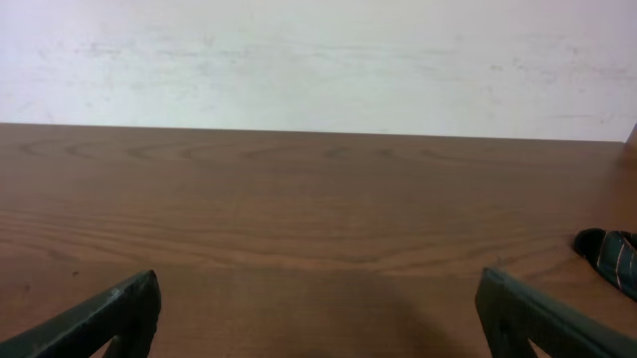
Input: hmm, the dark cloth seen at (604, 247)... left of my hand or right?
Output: right
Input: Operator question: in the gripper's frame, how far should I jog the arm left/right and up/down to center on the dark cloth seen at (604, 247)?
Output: 28.6 centimetres right; 12.4 centimetres down
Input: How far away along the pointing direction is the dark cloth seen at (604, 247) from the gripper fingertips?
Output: 19.1 centimetres
